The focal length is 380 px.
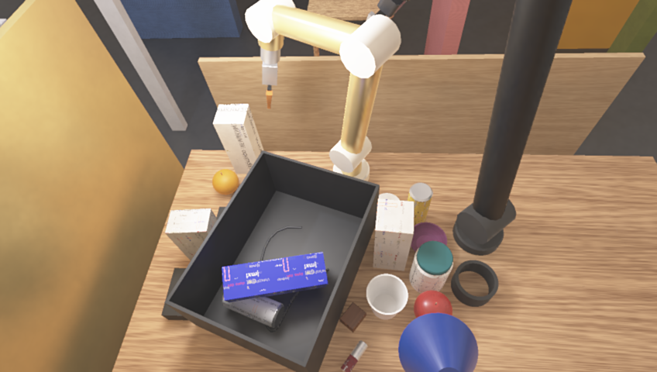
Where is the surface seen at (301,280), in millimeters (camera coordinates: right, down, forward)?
(-57, 201, 802)

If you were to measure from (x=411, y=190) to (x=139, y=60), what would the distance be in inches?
59.10

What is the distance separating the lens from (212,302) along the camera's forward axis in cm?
89.1

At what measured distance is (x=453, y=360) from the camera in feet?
1.820

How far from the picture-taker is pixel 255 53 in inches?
98.42

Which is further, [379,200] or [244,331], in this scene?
[244,331]

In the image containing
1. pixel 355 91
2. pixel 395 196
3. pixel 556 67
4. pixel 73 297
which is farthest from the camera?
pixel 556 67

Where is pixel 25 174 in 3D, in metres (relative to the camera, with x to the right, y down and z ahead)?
(-0.550, -0.020, 0.688)

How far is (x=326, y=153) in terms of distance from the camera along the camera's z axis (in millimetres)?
1123

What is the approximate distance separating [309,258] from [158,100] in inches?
60.55

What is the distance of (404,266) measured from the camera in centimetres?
88.0

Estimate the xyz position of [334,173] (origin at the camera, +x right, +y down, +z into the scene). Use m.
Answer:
(0.013, -0.029, 0.871)

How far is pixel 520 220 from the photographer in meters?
0.957

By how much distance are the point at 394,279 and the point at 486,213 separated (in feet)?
0.790

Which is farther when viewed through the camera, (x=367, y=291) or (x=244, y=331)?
(x=244, y=331)

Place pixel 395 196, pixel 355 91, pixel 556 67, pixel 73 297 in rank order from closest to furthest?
pixel 355 91 → pixel 73 297 → pixel 395 196 → pixel 556 67

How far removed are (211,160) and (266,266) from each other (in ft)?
1.551

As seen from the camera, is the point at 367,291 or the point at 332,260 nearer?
the point at 367,291

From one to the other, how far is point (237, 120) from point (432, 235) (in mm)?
561

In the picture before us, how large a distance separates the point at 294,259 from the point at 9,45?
642 mm

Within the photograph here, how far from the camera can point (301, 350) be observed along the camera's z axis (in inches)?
32.19

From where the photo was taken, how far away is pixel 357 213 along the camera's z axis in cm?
97.7

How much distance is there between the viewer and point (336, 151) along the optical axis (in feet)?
3.093
